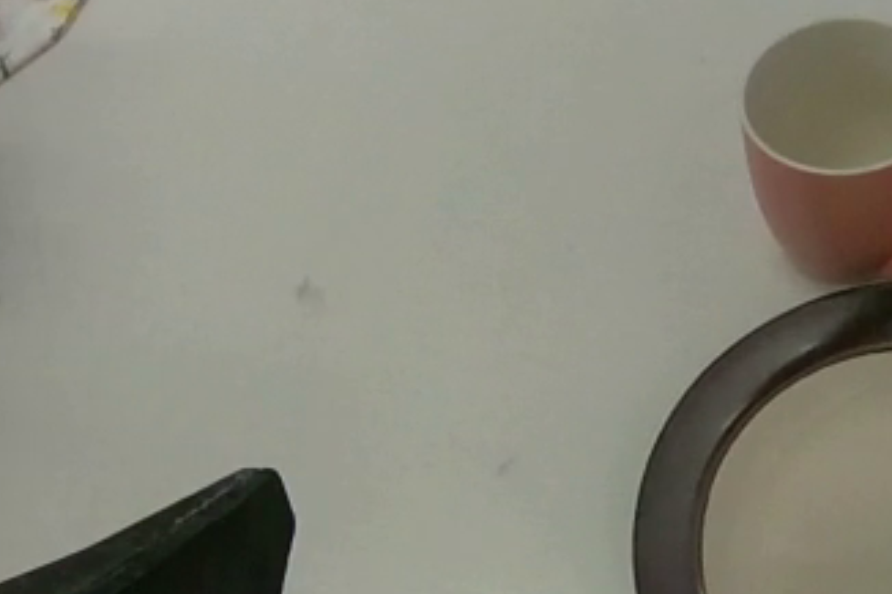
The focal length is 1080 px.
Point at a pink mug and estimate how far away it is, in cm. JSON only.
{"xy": [846, 97], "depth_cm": 46.2}
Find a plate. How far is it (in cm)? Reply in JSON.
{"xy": [805, 455], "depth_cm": 45.9}
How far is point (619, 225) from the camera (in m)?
0.54
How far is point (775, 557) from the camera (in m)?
0.44
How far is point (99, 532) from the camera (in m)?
0.51
